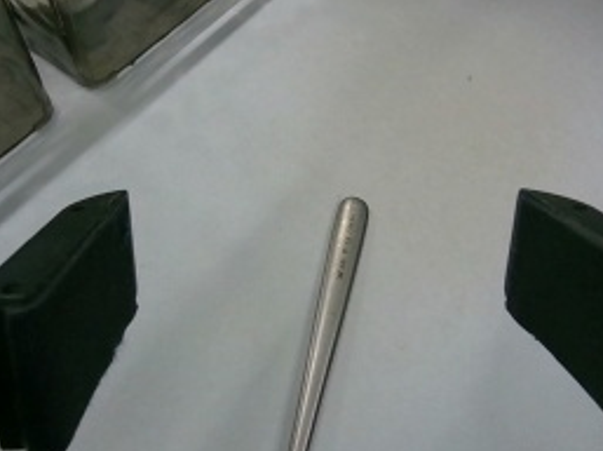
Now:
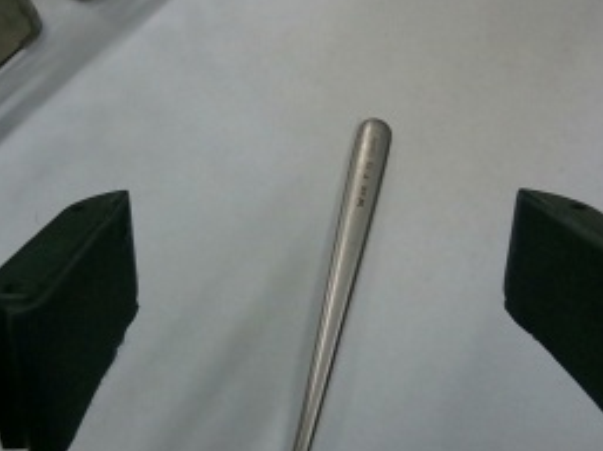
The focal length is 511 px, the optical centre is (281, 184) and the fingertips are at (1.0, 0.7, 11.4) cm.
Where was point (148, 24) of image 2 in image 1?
[149, 110]
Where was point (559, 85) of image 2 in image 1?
[523, 166]
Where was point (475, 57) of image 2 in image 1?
[445, 141]
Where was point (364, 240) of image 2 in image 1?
[343, 311]
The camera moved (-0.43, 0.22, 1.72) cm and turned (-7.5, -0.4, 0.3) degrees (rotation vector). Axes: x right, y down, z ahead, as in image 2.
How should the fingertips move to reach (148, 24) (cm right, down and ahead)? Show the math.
In image 1: (149, 110)
Lens distortion: small
Without the rotation = (149, 110) rotated by (7.5, 0.4, -0.3) degrees = (149, 41)
Disparity in y = 41 - 24 = 17 px
Pixels from centre = 41 - 184 = -143 px
Depth = (focal length * move down - pixels from centre * move ahead) / disparity = (511 * 0.22 - (-143) * 1.72) / 17 = (112.42 - (-245.96)) / 17 = 358.38 / 17 = 21.1 cm
Right of the camera = (x - centre x) * depth / focal length = (148 - 281) * 21.1 / 511 = -5.5 cm
Down from the camera = (y - centre y) * depth / focal length = (24 - 184) * 21.1 / 511 = -6.6 cm
From the fingertips = (right, down, depth) - fingertips = (-5.5, -6.6, 21.1) - (1.0, 0.7, 11.4) = (-6.5, -7.3, 9.7) cm
Between the fingers? no
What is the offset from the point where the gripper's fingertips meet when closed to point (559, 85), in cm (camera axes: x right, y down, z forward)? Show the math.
In image 1: (523, 166)
Lens distortion: small
Without the rotation = (523, 166) rotated by (7.5, 0.4, -0.3) degrees = (530, 97)
Disparity in x = 530 - 559 = -29 px
Pixels from centre = 530 - 281 = 249 px
Depth = (focal length * move right - pixels from centre * move ahead) / disparity = (511 * (-0.43) - 249 * 1.72) / (-29) = (-219.73 - 428.28) / (-29) = -648.01 / (-29) = 22.3 cm
Right of the camera = (x - centre x) * depth / focal length = (559 - 281) * 22.3 / 511 = 12.1 cm
Down from the camera = (y - centre y) * depth / focal length = (85 - 184) * 22.3 / 511 = -4.3 cm
From the fingertips = (right, down, depth) - fingertips = (12.1, -4.3, 22.3) - (1.0, 0.7, 11.4) = (11.1, -5.0, 10.9) cm
Between the fingers? no
